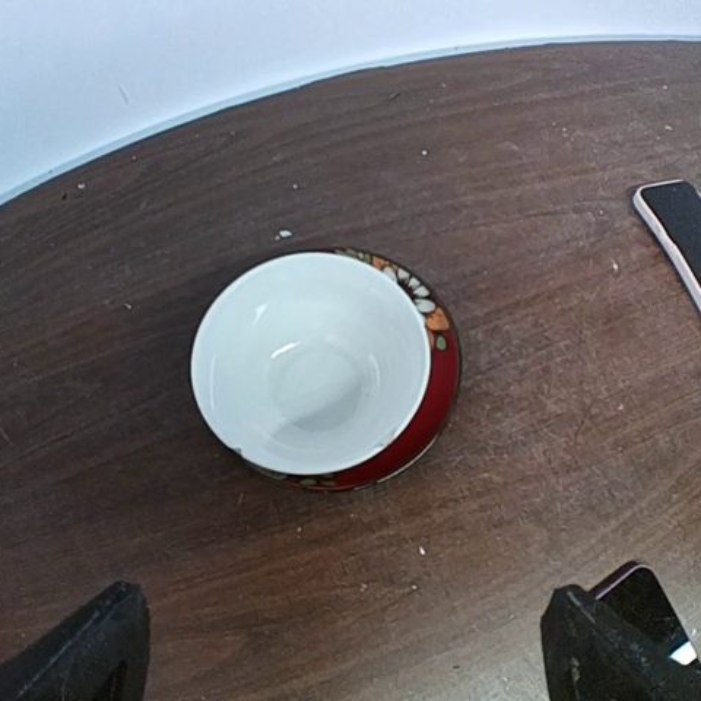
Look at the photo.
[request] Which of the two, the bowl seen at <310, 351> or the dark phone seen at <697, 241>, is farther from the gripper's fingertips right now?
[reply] the dark phone
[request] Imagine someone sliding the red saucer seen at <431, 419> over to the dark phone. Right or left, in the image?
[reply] right
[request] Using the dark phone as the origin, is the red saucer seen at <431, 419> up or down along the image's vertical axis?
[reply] down
